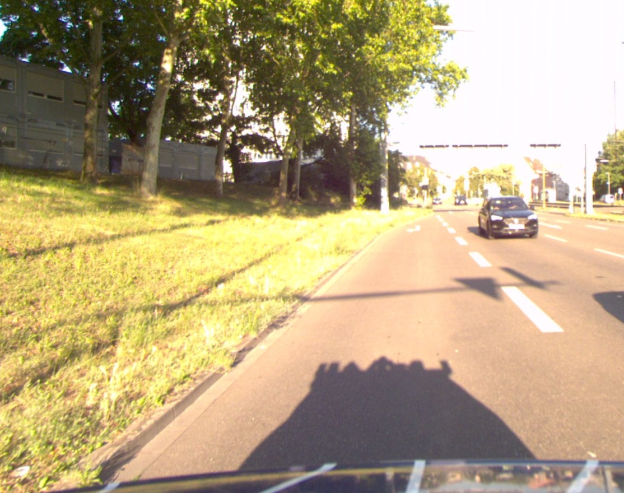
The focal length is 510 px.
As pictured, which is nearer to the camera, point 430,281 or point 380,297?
point 380,297

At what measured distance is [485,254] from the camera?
48.2 ft

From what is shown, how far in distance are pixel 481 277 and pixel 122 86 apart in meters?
26.4

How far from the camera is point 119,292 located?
8809mm

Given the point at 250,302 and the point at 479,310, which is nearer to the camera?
the point at 479,310

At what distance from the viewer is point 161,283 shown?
9786 millimetres

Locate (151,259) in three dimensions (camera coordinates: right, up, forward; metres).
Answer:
(-3.10, -0.22, 11.56)

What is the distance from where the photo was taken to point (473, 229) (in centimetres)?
2465

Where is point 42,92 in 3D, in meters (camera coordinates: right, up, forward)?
(-13.76, 8.35, 30.39)

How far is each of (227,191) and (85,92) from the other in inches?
423

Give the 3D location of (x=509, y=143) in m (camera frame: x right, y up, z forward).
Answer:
(15.57, 7.95, 37.04)

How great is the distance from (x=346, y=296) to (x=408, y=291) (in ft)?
3.81

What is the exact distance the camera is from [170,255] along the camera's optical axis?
1243 cm

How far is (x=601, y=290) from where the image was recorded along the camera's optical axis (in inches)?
326

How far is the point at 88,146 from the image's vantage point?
27.8m

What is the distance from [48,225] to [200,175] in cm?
2823

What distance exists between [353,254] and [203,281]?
19.1 feet

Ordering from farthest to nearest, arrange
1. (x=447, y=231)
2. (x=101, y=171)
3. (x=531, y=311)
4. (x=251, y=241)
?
(x=101, y=171), (x=447, y=231), (x=251, y=241), (x=531, y=311)

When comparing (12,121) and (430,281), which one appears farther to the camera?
(12,121)

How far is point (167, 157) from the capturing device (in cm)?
3820

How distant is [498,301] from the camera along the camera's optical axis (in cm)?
806

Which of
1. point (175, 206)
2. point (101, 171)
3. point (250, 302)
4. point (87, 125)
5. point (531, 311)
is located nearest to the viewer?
point (531, 311)

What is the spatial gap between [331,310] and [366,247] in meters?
9.54
